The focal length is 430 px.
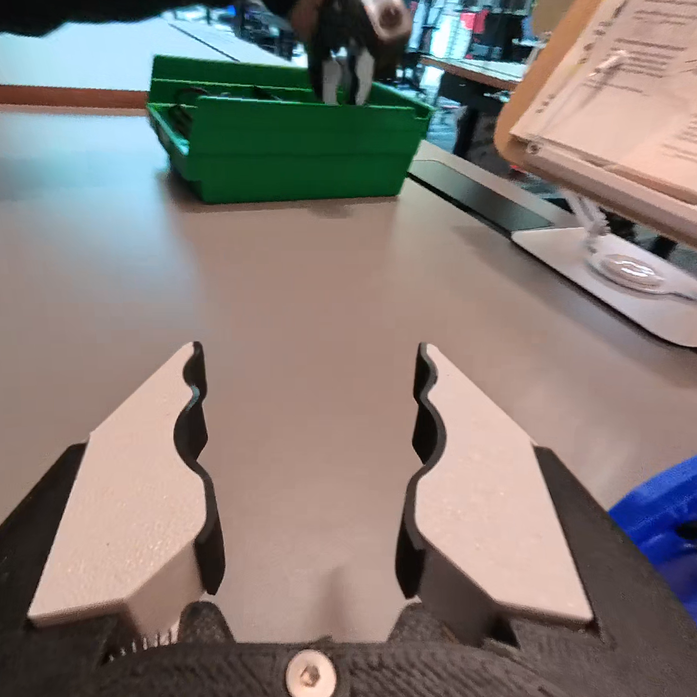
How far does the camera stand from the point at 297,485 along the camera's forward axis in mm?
216

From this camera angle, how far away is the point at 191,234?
409 mm

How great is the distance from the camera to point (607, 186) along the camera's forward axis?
1.258ft

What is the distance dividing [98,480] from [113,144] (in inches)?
24.78

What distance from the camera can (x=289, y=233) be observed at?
1.470 feet

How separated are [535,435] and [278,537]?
0.180m

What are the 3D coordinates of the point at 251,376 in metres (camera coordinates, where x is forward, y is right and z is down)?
(0.272, -0.066, 0.020)

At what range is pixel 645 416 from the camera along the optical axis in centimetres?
32.0

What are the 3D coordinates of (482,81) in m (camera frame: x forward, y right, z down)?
(1.975, 0.538, -1.115)

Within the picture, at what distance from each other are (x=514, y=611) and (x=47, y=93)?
2.847ft

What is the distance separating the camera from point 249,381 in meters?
0.269

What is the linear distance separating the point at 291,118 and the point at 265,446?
0.356 meters

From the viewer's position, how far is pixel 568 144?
41.9 cm

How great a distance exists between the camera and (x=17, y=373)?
234 millimetres

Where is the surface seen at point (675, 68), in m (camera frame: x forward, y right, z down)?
(0.389, 0.255, -0.220)

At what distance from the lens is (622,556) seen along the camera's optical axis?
0.230ft

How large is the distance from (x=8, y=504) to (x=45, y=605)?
6.67 inches

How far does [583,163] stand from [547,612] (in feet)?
1.396
